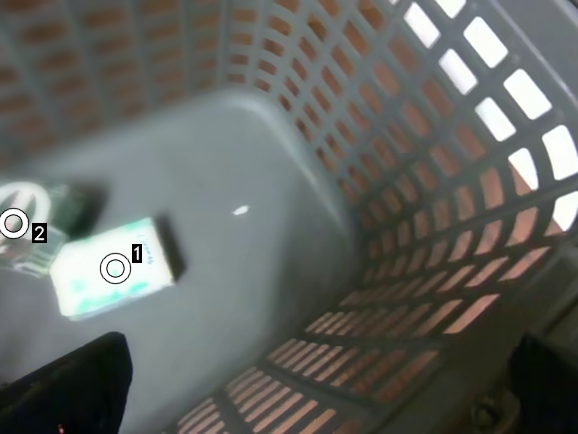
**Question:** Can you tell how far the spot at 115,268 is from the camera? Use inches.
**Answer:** 10.5 inches.

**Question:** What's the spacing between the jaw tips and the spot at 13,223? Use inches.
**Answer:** 9.9 inches.

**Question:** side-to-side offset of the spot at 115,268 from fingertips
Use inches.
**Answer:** 5.5 inches left.

